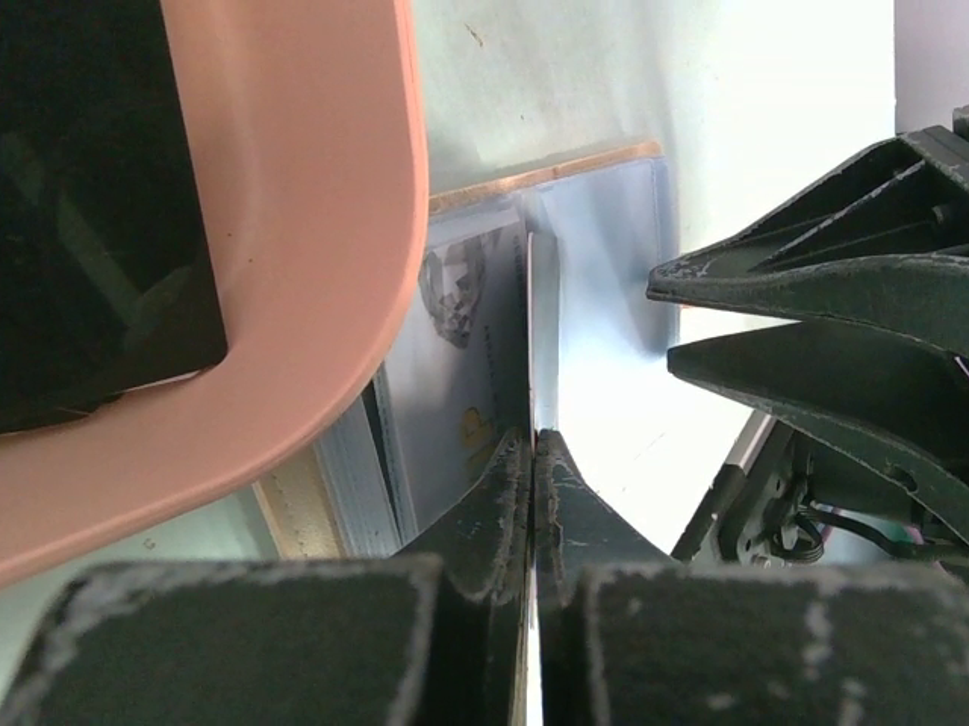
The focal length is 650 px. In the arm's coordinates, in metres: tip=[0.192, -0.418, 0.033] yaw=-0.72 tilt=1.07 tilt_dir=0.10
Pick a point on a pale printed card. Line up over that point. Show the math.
Pale printed card: pixel (459, 356)
Spot straight below the gripper: (483, 430)
Error right in the image ~ -0.013 m
Error up in the image ~ 0.021 m
Image right, in the arm's axes = (cos(yaw), sin(yaw)) = (cos(-0.72), sin(-0.72)) = (0.752, -0.659)
Image up, in the arm's axes = (-sin(yaw), cos(yaw)) = (0.659, 0.752)
Move = error right * image right + error up * image up = -0.013 * (0.752, -0.659) + 0.021 * (0.659, 0.752) = (0.004, 0.024) m
New position = tip + move = (0.192, -0.418) + (0.004, 0.024) = (0.196, -0.394) m
Distance to move = sqrt(0.004**2 + 0.024**2) = 0.024 m
Lined up to begin with (within 0.02 m)? 0.024 >= 0.02, so no
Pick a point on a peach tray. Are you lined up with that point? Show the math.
Peach tray: pixel (335, 227)
Spot straight below the gripper: (483, 430)
Error right in the image ~ -0.052 m
Error up in the image ~ 0.047 m
Image right, in the arm's axes = (cos(yaw), sin(yaw)) = (cos(-0.72), sin(-0.72)) = (0.752, -0.659)
Image up, in the arm's axes = (-sin(yaw), cos(yaw)) = (0.659, 0.752)
Move = error right * image right + error up * image up = -0.052 * (0.752, -0.659) + 0.047 * (0.659, 0.752) = (-0.008, 0.070) m
New position = tip + move = (0.192, -0.418) + (-0.008, 0.070) = (0.184, -0.348) m
Distance to move = sqrt((-0.008)**2 + 0.070**2) = 0.070 m
Lined up (within 0.02 m)? 0.070 >= 0.02, so no
